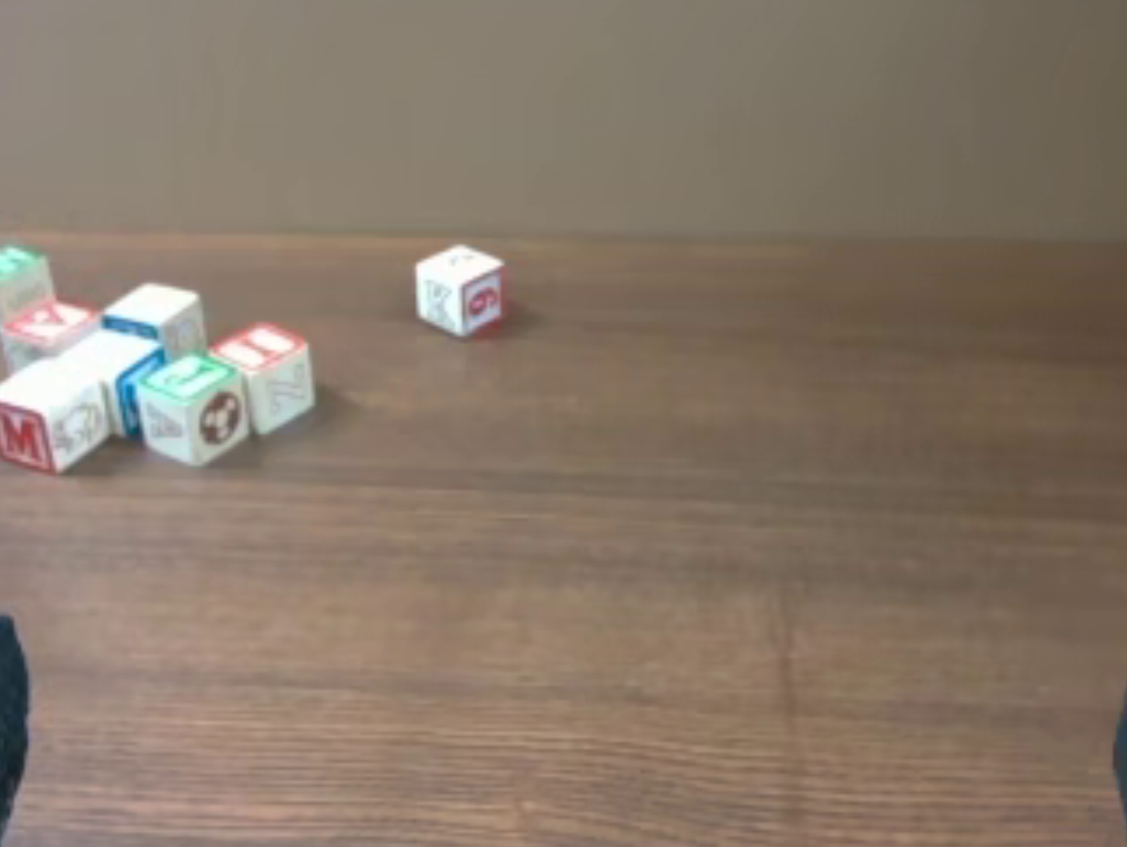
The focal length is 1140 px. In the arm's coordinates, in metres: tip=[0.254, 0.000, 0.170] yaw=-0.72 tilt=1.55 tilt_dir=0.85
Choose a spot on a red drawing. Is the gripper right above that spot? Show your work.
Red drawing: at (19, 432)
Spot straight below the gripper: below the image
Gap right in the image ≈ -0.210 m
Gap up in the image ≈ 0.288 m
Image right, in the arm's axes = (cos(yaw), sin(yaw)) = (cos(-0.72), sin(-0.72)) = (0.752, -0.659)
Image up, in the arm's axes = (-sin(yaw), cos(yaw)) = (0.659, 0.752)
Move = gap right × image right + gap up × image up = -0.210 × (0.752, -0.659) + 0.288 × (0.659, 0.752) = (0.032, 0.355) m
New position = tip + move = (0.254, 0.000) + (0.032, 0.355) = (0.286, 0.355) m
Distance to move = √(0.032² + 0.355²) = 0.356 m
Lined up (within 0.02 m)? 0.356 ≥ 0.02, so no
